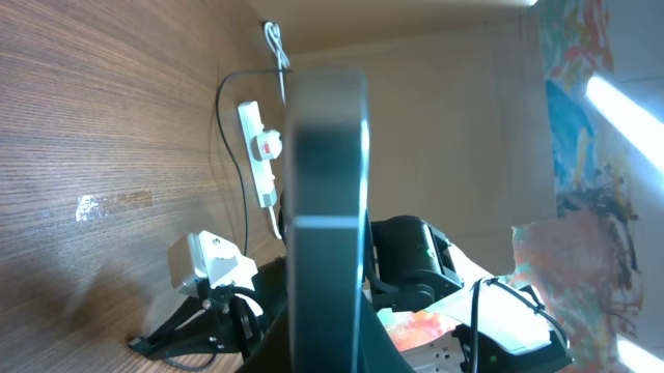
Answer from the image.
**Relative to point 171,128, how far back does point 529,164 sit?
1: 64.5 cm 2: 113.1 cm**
1: 64.5 cm

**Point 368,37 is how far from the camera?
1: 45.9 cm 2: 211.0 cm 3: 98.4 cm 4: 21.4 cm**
3: 98.4 cm

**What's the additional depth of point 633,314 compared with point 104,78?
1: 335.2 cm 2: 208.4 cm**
2: 208.4 cm

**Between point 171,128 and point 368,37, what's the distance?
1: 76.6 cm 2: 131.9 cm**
1: 76.6 cm

